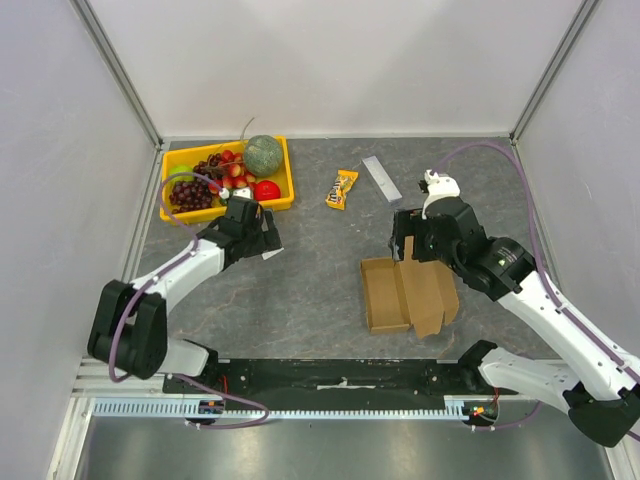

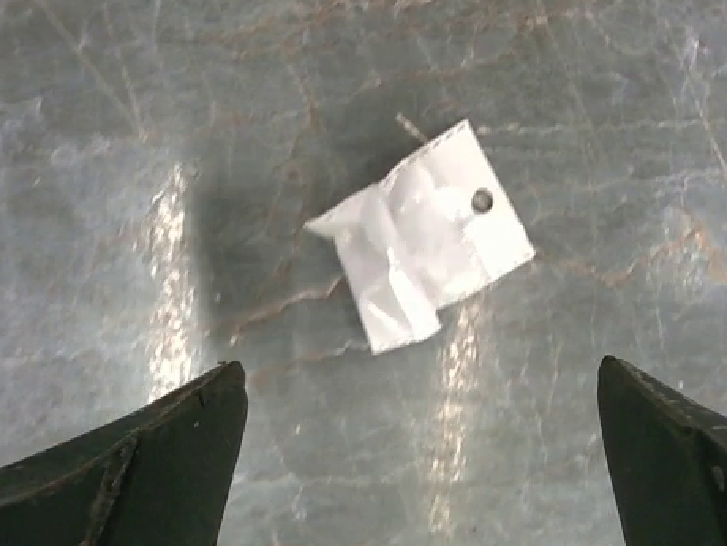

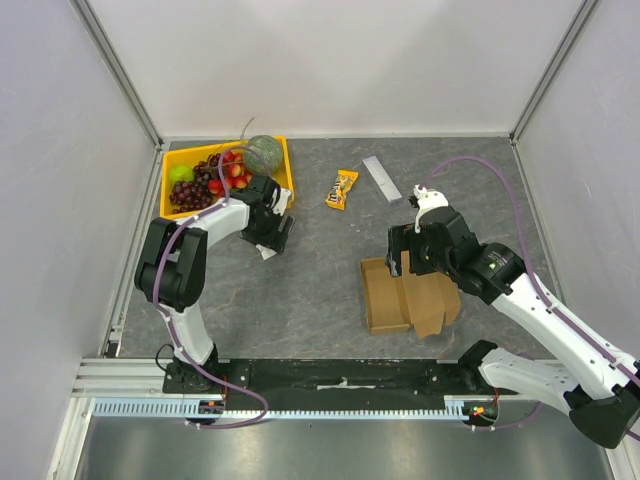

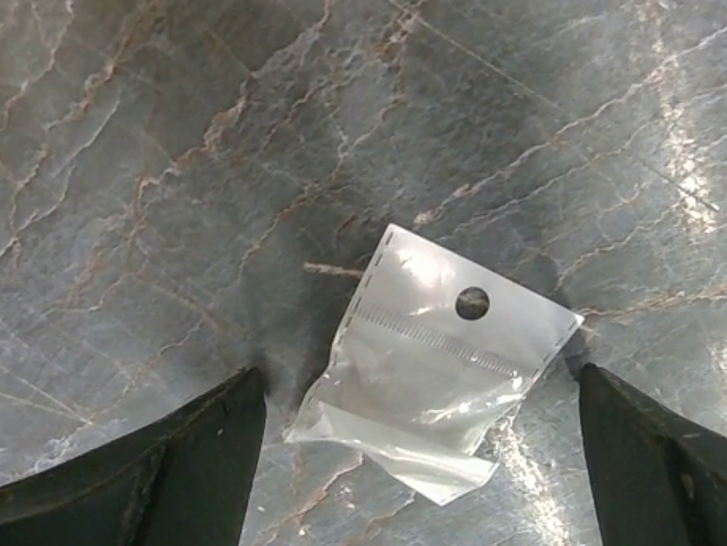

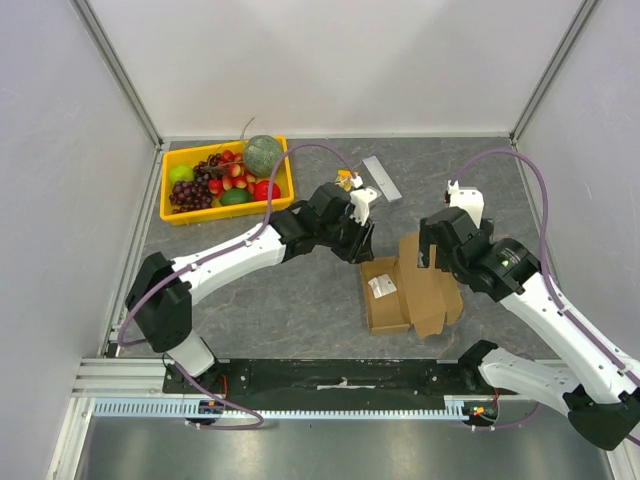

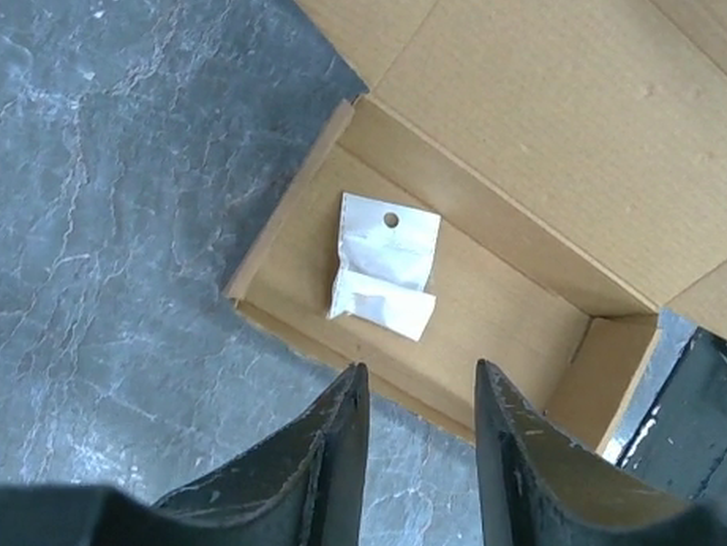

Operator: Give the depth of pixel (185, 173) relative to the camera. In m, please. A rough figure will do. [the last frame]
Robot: 0.28 m.
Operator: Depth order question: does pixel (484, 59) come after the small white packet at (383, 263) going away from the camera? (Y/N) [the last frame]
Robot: N.
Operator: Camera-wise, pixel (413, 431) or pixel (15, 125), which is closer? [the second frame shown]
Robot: Pixel (15, 125).
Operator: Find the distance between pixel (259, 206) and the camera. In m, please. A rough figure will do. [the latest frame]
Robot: 0.29 m.
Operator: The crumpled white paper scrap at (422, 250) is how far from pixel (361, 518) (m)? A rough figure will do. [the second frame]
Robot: 0.10 m.
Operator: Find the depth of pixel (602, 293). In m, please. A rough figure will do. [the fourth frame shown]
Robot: 0.14 m.
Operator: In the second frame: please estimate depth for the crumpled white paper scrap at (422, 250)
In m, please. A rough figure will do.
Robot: 0.20 m.
